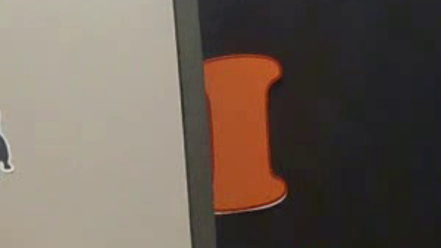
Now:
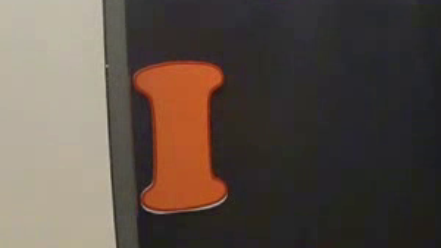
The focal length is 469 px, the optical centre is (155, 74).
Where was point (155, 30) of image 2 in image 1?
[208, 22]
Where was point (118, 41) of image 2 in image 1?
[190, 27]
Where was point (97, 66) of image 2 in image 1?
[167, 56]
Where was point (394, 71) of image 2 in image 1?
out of view
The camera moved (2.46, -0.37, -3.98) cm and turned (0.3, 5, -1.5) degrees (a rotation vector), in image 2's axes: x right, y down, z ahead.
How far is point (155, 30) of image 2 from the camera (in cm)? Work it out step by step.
In image 1: (208, 22)
Lens distortion: too large to triangulate
Depth ≈ 89.8 cm
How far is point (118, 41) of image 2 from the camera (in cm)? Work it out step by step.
In image 1: (190, 27)
Lens distortion: too large to triangulate
Depth ≈ 36.0 cm
